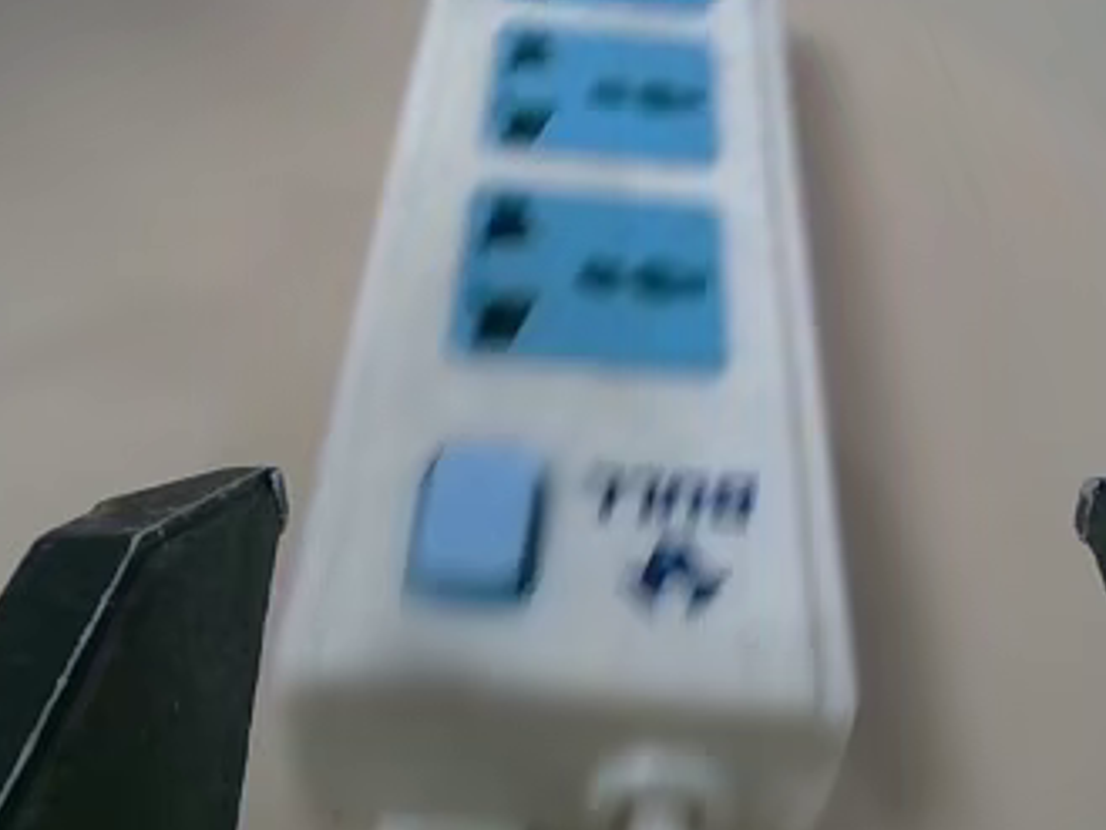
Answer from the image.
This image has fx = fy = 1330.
Query: Can I get the width of the blue switch near (x=482, y=495)? Use m. Number only.
Result: 0.013
Query: What's the length of the vector from the blue switch near (x=482, y=495) to the power strip near (x=566, y=606)? Use m. Number only.
Result: 0.016
Query: At what distance from the camera does the power strip near (x=566, y=606) appear? Use m. Number only.
Result: 0.138
